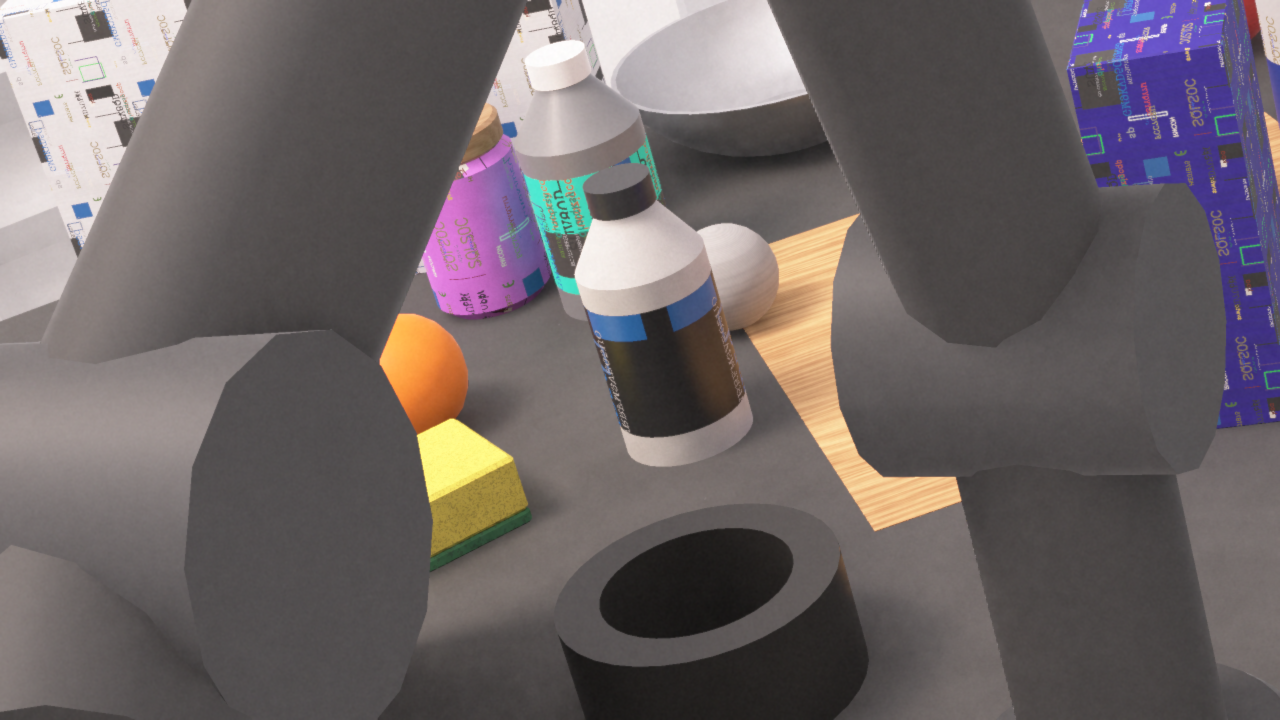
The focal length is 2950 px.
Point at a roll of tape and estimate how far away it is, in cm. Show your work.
Pixel: (706, 591)
Edges: (554, 611), (856, 611)
Apparent size = 856 − 554 = 302 px
Real size ≈ 11.5 cm
Distance = focal length × real size ÷ apparent size = 2950 × 11.5 ÷ 302 = 112.3 cm
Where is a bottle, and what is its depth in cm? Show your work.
Pixel: (658, 324)
Edges: (612, 166), (698, 460)
Apparent size = √((698 − 612)² + (460 − 166)²) = 306 px
Real size ≈ 13.6 cm
Distance = focal length × real size ÷ apparent size = 2950 × 13.6 ÷ 306 = 131.1 cm
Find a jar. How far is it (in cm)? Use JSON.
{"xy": [486, 232], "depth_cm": 147.9}
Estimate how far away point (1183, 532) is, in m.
0.920
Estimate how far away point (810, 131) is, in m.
1.554
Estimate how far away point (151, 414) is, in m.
0.577
